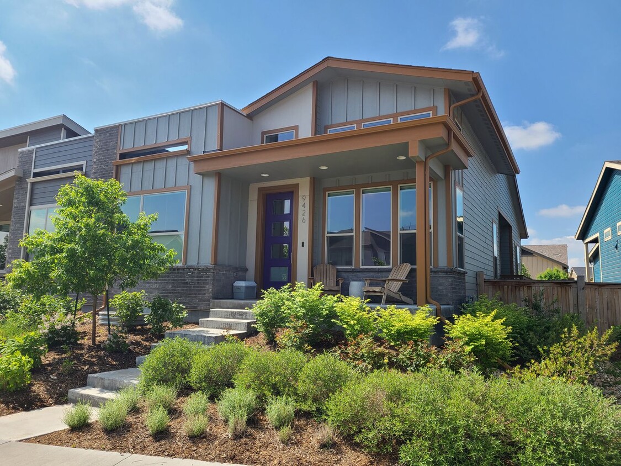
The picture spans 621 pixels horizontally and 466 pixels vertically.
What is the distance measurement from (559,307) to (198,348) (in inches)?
285

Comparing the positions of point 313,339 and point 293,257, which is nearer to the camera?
point 313,339

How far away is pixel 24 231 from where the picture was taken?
1206 centimetres

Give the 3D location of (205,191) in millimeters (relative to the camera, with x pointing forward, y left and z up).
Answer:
(9062, 2228, 885)

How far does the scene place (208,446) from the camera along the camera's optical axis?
3566 mm

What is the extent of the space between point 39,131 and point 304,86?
35.6 feet

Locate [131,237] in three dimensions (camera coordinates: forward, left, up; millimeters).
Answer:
(6750, 2830, -66)

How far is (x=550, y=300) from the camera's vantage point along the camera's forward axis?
8.80 m

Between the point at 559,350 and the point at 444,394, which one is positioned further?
the point at 559,350

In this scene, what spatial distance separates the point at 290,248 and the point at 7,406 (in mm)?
5521

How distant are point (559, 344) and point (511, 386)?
1.78 m

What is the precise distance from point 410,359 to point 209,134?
6636 millimetres

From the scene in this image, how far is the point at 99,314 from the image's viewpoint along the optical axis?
8977mm

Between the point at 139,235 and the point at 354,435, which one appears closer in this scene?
the point at 354,435

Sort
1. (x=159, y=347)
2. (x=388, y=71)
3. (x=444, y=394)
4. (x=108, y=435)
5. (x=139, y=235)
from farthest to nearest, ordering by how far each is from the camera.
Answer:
(x=388, y=71)
(x=139, y=235)
(x=159, y=347)
(x=108, y=435)
(x=444, y=394)

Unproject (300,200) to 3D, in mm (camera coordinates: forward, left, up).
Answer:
(9141, 213, 692)

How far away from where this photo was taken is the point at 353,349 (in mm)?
4953

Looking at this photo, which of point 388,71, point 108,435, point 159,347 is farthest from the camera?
point 388,71

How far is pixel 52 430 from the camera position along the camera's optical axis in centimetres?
417

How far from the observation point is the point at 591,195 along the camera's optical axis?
16.8 meters

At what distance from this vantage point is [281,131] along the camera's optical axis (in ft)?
31.6

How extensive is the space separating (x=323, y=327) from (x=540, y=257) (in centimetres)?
3552

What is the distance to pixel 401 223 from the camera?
27.1 ft
